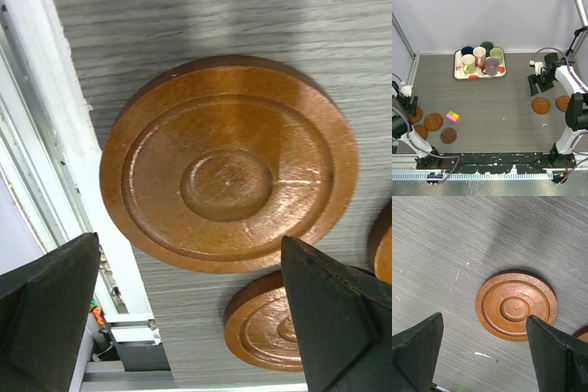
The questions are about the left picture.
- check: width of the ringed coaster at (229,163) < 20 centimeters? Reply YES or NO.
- YES
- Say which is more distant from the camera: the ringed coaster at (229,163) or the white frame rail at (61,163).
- the white frame rail
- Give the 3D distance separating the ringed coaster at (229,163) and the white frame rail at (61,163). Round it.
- The distance is about 0.08 meters.
